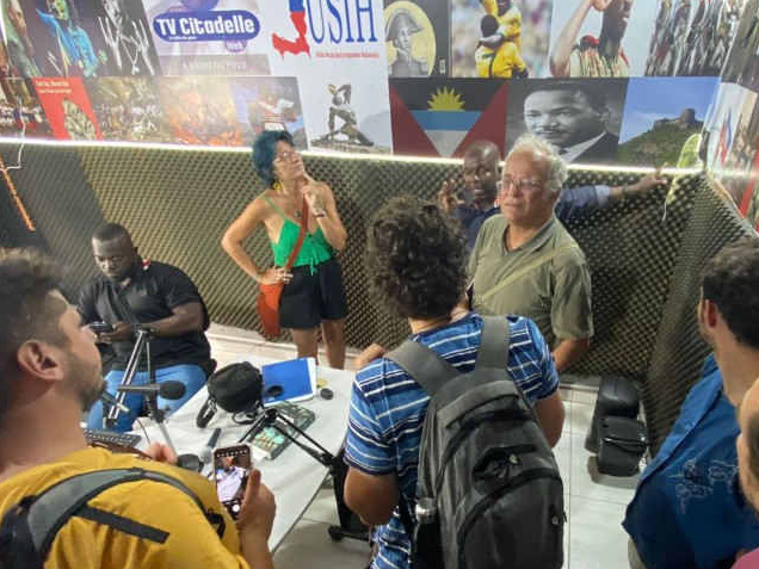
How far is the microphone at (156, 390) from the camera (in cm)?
172.7
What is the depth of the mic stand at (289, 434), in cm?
198.4
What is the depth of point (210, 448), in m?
1.981
